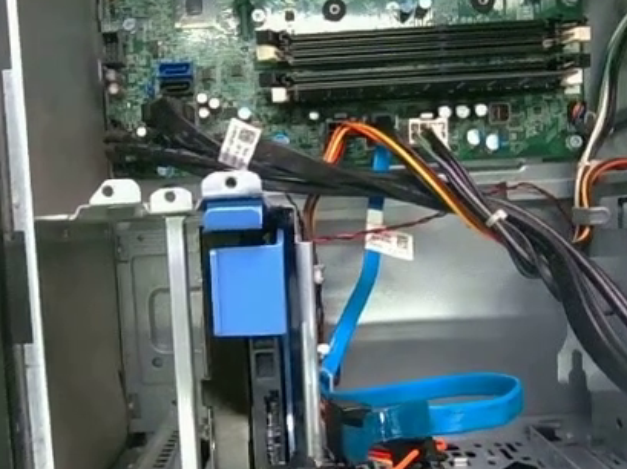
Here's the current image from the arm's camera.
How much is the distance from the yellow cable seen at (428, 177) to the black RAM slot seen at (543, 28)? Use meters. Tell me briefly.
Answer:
~0.111 m
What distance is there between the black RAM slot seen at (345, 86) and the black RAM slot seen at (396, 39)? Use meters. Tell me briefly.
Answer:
About 0.039 m.
